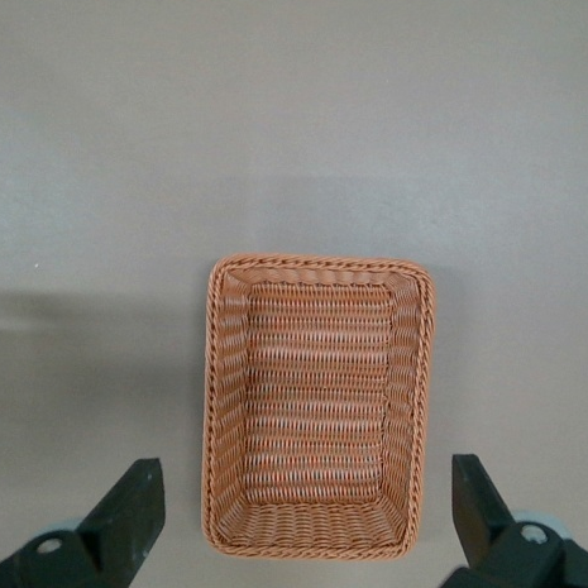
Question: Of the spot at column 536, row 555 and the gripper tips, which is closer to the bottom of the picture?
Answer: The spot at column 536, row 555 is nearer the bottom of the picture than the gripper tips.

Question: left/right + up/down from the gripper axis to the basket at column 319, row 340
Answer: You'd move 0.4 inches left and 2.2 inches down.

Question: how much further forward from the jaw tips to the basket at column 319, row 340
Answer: Looks like 16.7 inches.

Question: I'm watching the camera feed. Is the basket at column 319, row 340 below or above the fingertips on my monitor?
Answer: The basket at column 319, row 340 appears above the fingertips in the image.

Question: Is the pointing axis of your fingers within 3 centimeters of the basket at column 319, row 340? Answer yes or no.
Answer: No.

